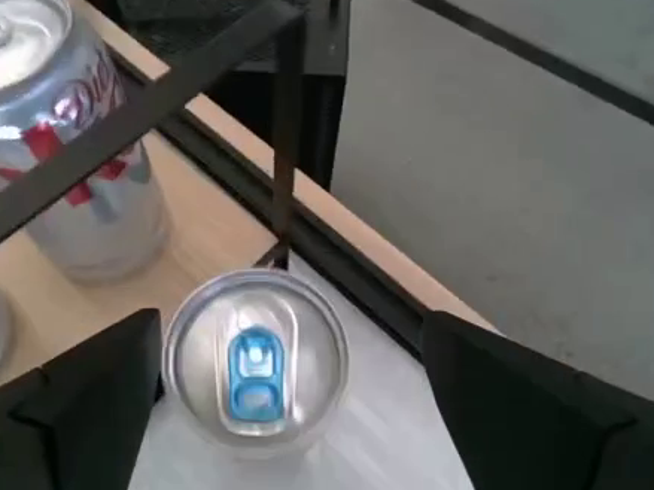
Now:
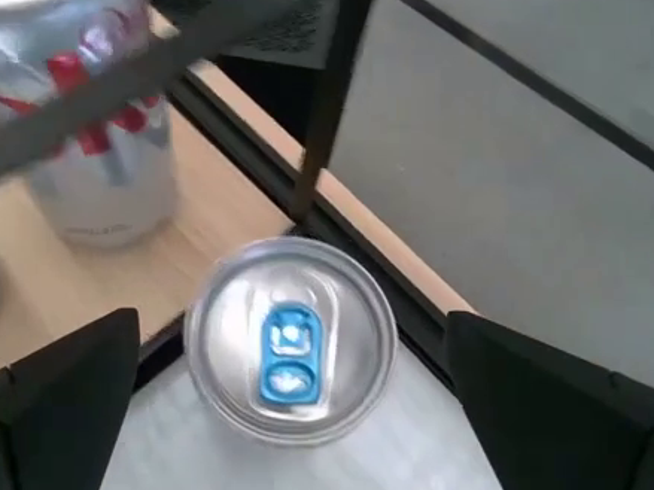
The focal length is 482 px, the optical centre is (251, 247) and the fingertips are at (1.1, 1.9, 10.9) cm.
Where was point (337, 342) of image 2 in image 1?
[298, 358]
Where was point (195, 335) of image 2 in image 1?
[172, 366]
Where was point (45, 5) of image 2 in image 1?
[20, 85]
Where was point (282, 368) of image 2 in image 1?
[249, 389]
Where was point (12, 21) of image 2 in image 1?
out of view
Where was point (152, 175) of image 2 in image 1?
[138, 209]
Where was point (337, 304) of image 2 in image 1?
[297, 324]
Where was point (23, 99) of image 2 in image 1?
[9, 166]
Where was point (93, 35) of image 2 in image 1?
[62, 106]
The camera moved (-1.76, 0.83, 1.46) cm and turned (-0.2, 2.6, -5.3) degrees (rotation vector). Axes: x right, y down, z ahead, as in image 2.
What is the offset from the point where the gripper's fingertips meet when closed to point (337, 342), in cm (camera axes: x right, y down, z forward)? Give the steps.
Same point in image 1: (298, 358)
Lens distortion: small
Without the rotation = (298, 358) rotated by (0.2, -2.6, 5.3) degrees = (266, 359)
Shift in x = 266 - 337 = -71 px
Pixels from centre = 266 - 251 = 15 px
Depth = (focal length * move right - pixels from centre * move ahead) / shift = (482 * (-1.76) - 15 * 1.46) / (-71) = (-848.32 - 21.9) / (-71) = -870.22 / (-71) = 12.3 cm
Right of the camera = (x - centre x) * depth / focal length = (337 - 251) * 12.3 / 482 = 2.2 cm
Down from the camera = (y - centre y) * depth / focal length = (342 - 247) * 12.3 / 482 = 2.4 cm
From the fingertips = (right, down, depth) - fingertips = (2.2, 2.4, 12.3) - (1.1, 1.9, 10.9) = (1.1, 0.5, 1.4) cm
Between the fingers? maybe
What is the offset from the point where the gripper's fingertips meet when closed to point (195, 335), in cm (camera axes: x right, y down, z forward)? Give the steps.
Same point in image 1: (172, 366)
Lens distortion: small
Without the rotation = (172, 366) rotated by (0.2, -2.6, 5.3) degrees = (139, 356)
Shift in x = 139 - 195 = -56 px
Pixels from centre = 139 - 251 = -112 px
Depth = (focal length * move right - pixels from centre * move ahead) / shift = (482 * (-1.76) - (-112) * 1.46) / (-56) = (-848.32 - (-163.52)) / (-56) = -684.8 / (-56) = 12.2 cm
Right of the camera = (x - centre x) * depth / focal length = (195 - 251) * 12.2 / 482 = -1.4 cm
Down from the camera = (y - centre y) * depth / focal length = (335 - 247) * 12.2 / 482 = 2.2 cm
From the fingertips = (right, down, depth) - fingertips = (-1.4, 2.2, 12.2) - (1.1, 1.9, 10.9) = (-2.5, 0.3, 1.3) cm
Between the fingers? maybe
